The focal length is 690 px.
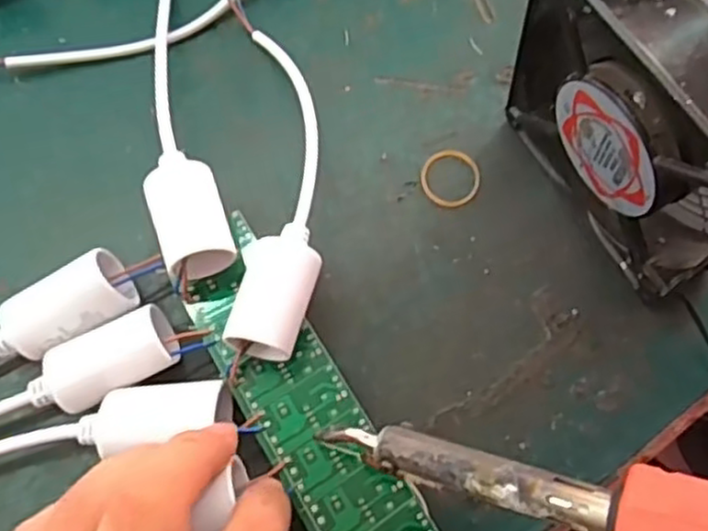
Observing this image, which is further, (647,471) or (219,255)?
(219,255)

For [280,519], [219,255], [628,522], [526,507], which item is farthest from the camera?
[219,255]

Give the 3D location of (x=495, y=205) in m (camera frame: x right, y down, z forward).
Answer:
(0.069, -0.029, 0.329)

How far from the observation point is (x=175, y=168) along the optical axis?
1.024 ft

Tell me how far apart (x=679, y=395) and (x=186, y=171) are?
0.772 feet

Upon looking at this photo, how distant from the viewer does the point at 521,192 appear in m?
0.33

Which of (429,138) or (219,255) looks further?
(429,138)

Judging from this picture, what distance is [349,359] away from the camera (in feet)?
1.02

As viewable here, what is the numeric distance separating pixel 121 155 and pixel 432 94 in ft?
0.51

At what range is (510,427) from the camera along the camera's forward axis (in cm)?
29.6

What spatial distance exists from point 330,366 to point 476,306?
70mm

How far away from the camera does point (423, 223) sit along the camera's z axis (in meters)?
0.33

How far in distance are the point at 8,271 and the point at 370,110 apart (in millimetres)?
179

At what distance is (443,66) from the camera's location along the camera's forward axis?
1.168 ft

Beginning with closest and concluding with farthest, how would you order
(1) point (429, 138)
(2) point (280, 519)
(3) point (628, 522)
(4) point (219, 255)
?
(3) point (628, 522), (2) point (280, 519), (4) point (219, 255), (1) point (429, 138)

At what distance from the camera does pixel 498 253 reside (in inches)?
12.62

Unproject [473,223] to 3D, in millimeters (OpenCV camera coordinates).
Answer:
(57, -20, 327)

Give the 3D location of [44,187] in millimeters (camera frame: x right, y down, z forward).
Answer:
(-144, -39, 354)

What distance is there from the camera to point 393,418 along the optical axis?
0.983ft

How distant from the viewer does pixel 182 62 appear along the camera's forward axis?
1.226 feet

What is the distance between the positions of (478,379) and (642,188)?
10.8cm

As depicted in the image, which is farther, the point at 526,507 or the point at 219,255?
the point at 219,255

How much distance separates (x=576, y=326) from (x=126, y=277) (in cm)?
19.7
